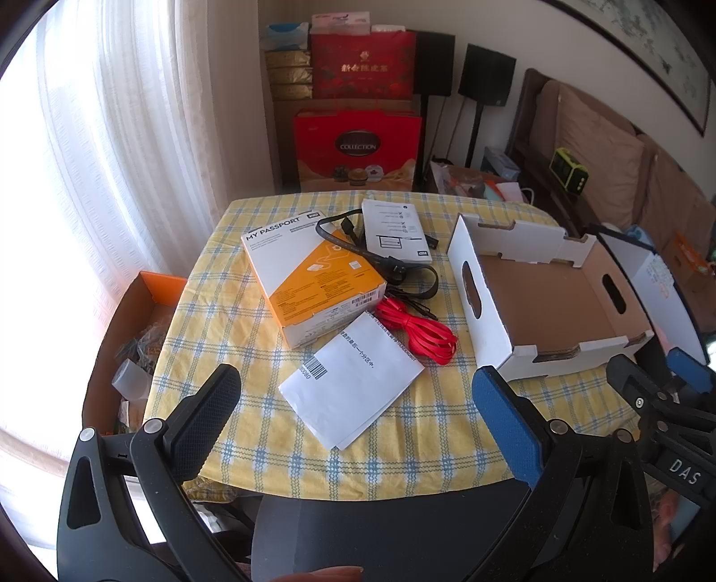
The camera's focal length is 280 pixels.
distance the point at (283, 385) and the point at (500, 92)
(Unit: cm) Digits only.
109.9

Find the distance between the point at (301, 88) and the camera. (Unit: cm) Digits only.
60.9

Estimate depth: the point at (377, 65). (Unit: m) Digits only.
0.554

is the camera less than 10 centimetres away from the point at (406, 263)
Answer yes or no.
No.

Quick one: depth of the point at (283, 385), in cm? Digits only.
21.6

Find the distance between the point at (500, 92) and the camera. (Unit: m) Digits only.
0.710

